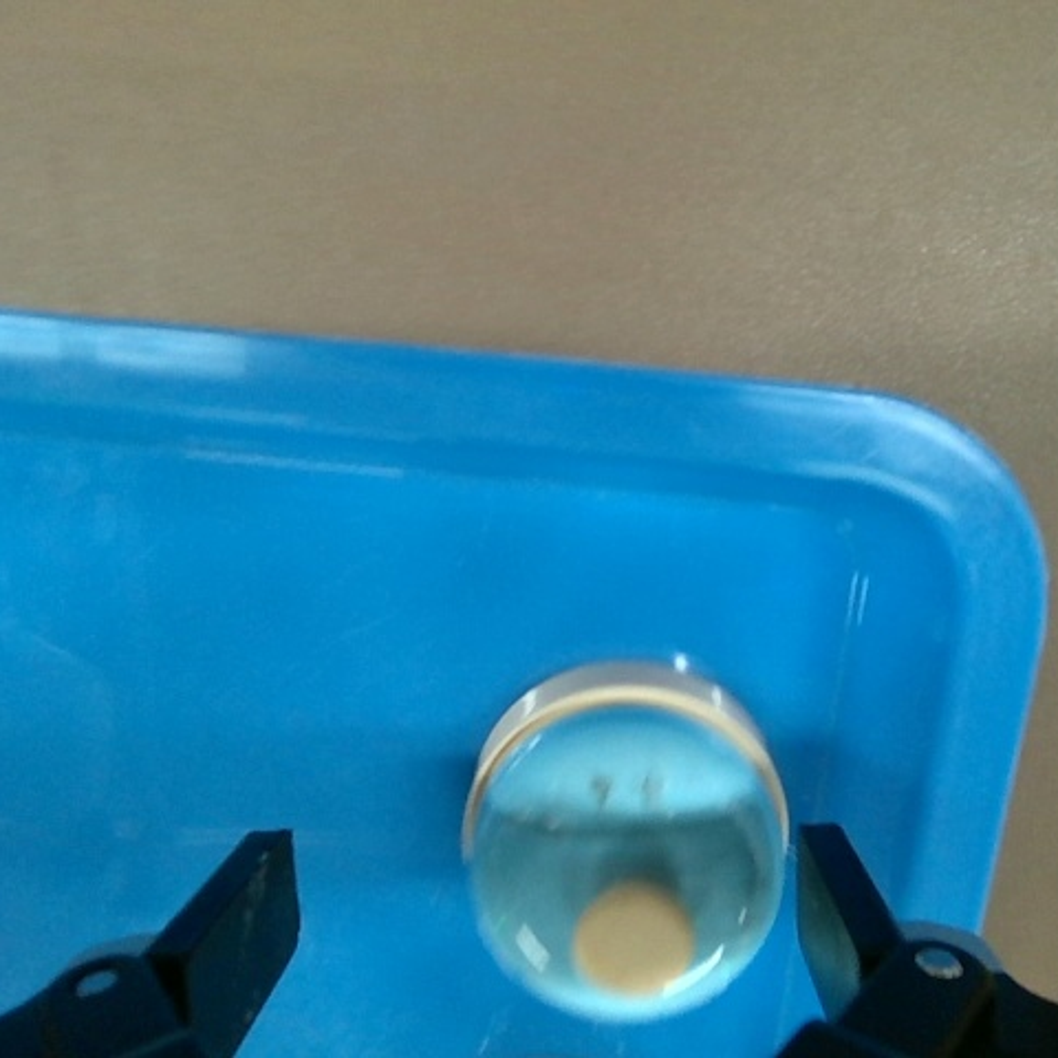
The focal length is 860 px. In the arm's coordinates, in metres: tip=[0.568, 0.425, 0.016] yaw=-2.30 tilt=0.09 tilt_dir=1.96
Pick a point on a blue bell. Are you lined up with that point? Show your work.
Blue bell: at (624, 838)
Spot straight below the gripper: (546, 842)
Gap right in the image ≈ 0.016 m
Gap up in the image ≈ 0.013 m
Image right, in the arm's axes = (cos(yaw), sin(yaw)) = (cos(-2.30), sin(-2.30)) = (-0.666, -0.746)
Image up, in the arm's axes = (-sin(yaw), cos(yaw)) = (0.746, -0.666)
Move = gap right × image right + gap up × image up = 0.016 × (-0.666, -0.746) + 0.013 × (0.746, -0.666) = (-0.001, -0.021) m
Target = tip + move = (0.568, 0.425) + (-0.001, -0.021) = (0.567, 0.404) m
Length of the move = √((-0.001)² + (-0.021)²) = 0.021 m
Lined up (within 0.02 m)? 0.021 ≥ 0.02, so no
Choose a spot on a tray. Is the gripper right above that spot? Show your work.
Tray: at (951, 664)
Spot straight below the gripper: (546, 842)
Gap right in the image ≈ 0.071 m
Gap up in the image ≈ 0.039 m
Image right, in the arm's axes = (cos(yaw), sin(yaw)) = (cos(-2.30), sin(-2.30)) = (-0.666, -0.746)
Image up, in the arm's axes = (-sin(yaw), cos(yaw)) = (0.746, -0.666)
Move = gap right × image right + gap up × image up = 0.071 × (-0.666, -0.746) + 0.039 × (0.746, -0.666) = (-0.018, -0.079) m
Target = tip + move = (0.568, 0.425) + (-0.018, -0.079) = (0.550, 0.346) m
Length of the move = √((-0.018)² + (-0.079)²) = 0.081 m
Lined up (within 0.02 m)? 0.081 ≥ 0.02, so no
